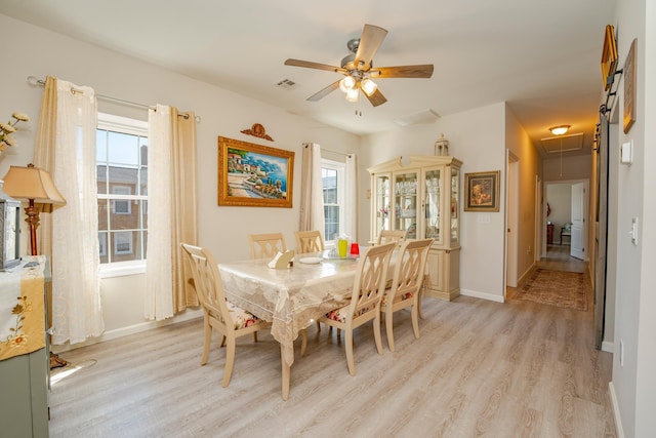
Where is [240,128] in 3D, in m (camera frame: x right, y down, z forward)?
(-1.11, -1.15, 3.58)

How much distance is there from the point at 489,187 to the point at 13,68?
5.08m

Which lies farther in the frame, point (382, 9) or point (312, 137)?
point (312, 137)

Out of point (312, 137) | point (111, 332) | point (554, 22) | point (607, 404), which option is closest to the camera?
point (607, 404)

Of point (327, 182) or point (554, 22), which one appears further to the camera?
point (327, 182)

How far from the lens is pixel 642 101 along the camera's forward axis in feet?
4.06

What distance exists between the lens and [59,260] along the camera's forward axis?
230cm

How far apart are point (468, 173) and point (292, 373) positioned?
11.8 ft

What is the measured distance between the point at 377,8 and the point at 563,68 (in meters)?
2.22

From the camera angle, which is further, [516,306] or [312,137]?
[312,137]

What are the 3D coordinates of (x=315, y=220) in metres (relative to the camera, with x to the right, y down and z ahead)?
(-0.20, 0.02, 4.41)

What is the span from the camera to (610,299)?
2396 mm

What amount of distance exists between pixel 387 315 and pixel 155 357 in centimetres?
201

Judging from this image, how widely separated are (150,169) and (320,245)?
6.68ft

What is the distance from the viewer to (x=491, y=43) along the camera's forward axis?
2457 millimetres

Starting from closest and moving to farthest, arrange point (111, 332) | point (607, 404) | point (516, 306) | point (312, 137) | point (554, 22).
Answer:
1. point (607, 404)
2. point (554, 22)
3. point (111, 332)
4. point (516, 306)
5. point (312, 137)

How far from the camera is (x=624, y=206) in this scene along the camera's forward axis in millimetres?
1628

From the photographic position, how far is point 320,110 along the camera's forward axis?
4.09m

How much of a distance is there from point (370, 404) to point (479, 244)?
3079 mm

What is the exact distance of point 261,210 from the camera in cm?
383

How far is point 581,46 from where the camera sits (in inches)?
98.0

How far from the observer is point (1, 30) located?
7.02ft

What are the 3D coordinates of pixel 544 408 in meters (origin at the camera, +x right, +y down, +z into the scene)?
(1.35, 1.18, 1.76)
